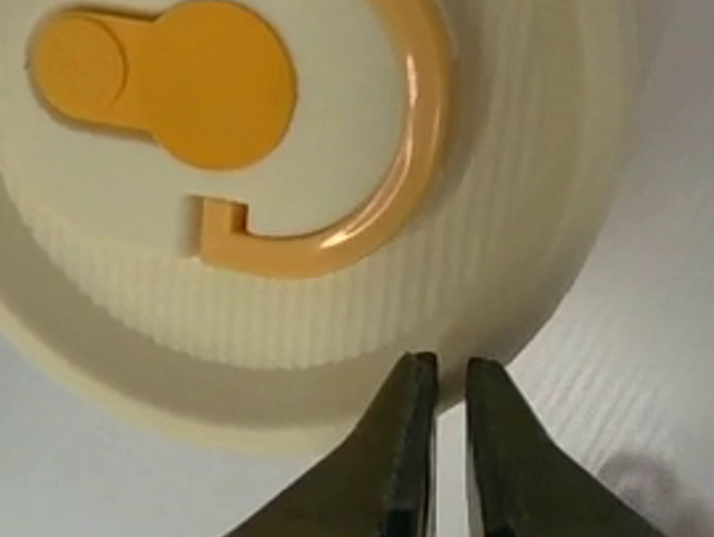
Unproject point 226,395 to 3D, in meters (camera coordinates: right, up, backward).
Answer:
(-0.020, -0.020, -0.165)

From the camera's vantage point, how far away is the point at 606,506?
9.2 cm

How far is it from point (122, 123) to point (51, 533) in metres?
0.15

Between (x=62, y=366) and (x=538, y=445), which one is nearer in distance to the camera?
(x=538, y=445)

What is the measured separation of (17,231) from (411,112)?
7.0 centimetres

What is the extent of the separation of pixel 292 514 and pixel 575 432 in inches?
5.52

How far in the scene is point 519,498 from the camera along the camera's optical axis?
0.300 feet

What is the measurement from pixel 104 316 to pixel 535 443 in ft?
0.28

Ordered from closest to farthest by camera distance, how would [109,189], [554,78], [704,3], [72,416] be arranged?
[554,78], [109,189], [704,3], [72,416]

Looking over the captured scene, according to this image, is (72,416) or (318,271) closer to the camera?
(318,271)

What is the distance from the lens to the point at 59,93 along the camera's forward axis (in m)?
0.16

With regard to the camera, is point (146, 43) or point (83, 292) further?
point (83, 292)

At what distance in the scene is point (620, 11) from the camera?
13.3cm

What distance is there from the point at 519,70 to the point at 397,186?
0.076 ft

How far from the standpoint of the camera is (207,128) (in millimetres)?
151

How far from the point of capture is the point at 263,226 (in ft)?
0.50

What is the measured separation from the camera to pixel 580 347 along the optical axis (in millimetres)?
216

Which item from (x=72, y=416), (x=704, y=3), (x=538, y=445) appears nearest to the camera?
(x=538, y=445)

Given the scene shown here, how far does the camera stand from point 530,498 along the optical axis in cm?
9.5

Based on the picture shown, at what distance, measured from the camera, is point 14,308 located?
6.70 inches

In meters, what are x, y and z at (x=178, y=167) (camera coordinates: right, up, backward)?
(-0.026, 0.015, -0.155)

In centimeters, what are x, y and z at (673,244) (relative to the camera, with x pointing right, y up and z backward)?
(6.4, 0.5, -20.5)

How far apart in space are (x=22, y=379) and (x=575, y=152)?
16.9 cm
